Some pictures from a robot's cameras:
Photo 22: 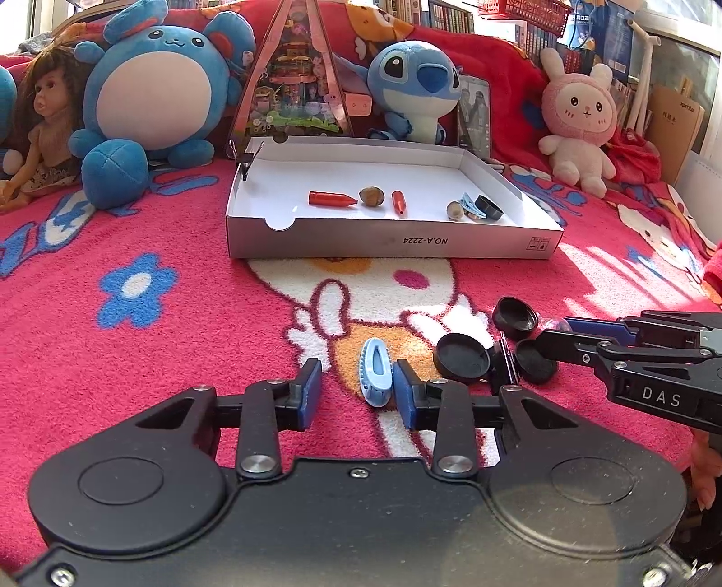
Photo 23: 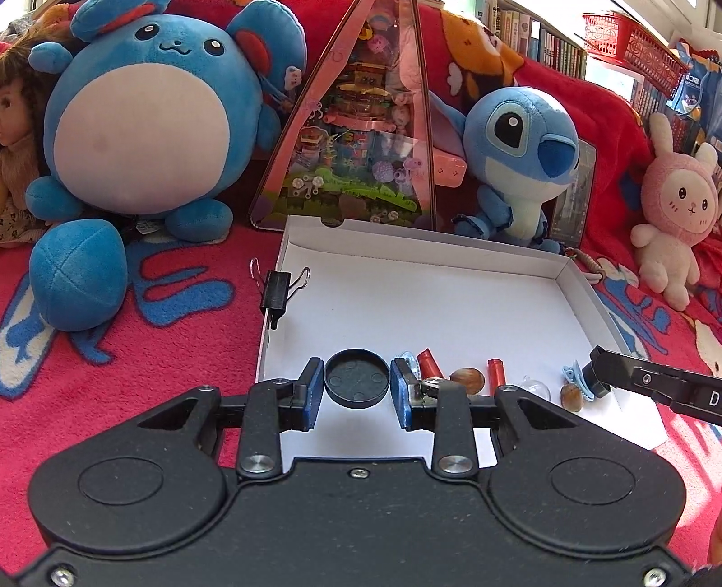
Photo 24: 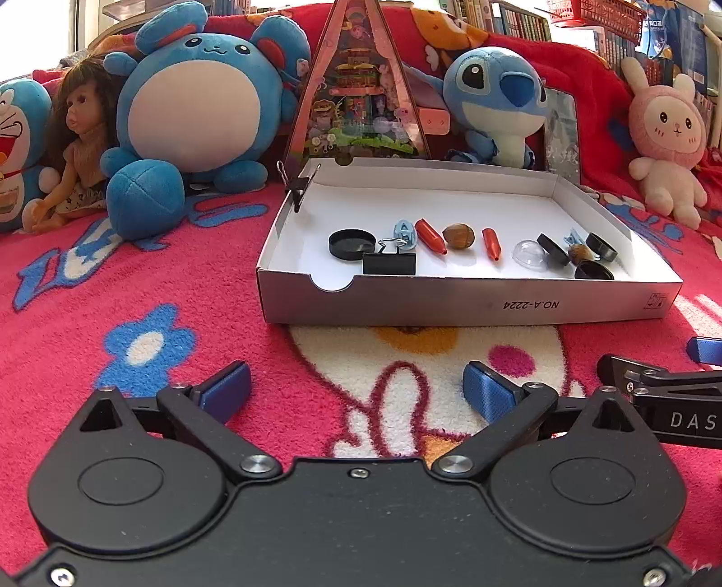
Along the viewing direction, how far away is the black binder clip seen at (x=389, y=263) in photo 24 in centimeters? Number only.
20.9
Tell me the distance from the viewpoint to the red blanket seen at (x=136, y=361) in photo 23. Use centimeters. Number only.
17.7
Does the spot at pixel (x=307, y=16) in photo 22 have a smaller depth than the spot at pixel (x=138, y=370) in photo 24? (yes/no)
No
